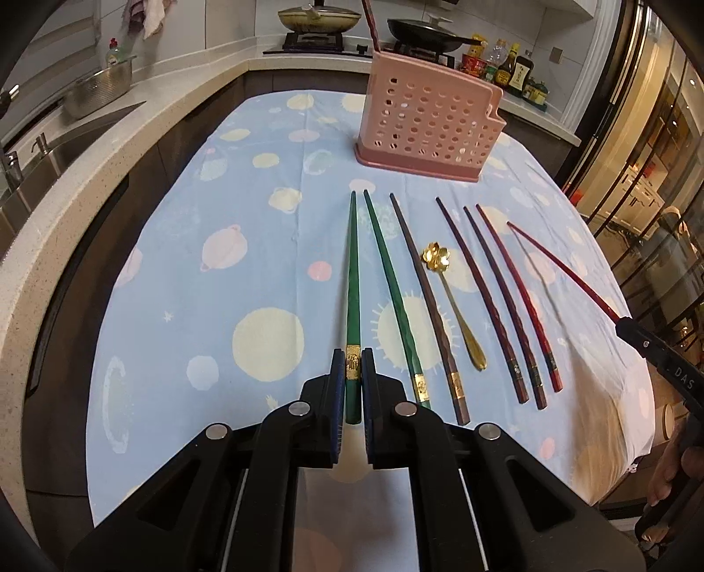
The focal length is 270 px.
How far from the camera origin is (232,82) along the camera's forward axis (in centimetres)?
51.6

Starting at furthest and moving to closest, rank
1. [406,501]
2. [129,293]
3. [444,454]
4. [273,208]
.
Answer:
[273,208] → [129,293] → [406,501] → [444,454]

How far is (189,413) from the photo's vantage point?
13.8 cm

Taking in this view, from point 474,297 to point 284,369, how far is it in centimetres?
17.1

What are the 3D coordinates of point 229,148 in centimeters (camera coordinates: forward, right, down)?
(30.8, -16.7, -18.7)

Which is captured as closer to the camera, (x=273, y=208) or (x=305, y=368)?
(x=305, y=368)

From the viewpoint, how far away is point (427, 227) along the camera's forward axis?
26.8cm

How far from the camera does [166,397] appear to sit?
0.140 meters

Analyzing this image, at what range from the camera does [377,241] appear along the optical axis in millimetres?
244

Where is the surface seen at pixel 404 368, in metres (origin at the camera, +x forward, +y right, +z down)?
(0.181, 0.036, 0.058)

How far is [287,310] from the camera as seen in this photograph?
0.193 meters

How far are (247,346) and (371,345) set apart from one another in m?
0.087

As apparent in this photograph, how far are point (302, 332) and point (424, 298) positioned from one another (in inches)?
3.99

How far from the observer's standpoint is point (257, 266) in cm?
21.0

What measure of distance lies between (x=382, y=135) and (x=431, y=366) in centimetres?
26.0

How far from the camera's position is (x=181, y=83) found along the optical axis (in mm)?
385

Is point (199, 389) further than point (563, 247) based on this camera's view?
No

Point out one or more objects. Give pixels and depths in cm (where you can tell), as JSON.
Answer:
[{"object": "sink", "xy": [66, 145]}, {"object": "pink perforated utensil holder", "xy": [427, 118], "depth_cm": 26.3}, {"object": "green chopstick", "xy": [353, 281], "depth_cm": 20.2}, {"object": "metal colander", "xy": [99, 89]}, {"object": "gold flower spoon", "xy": [457, 308], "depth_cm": 21.7}]
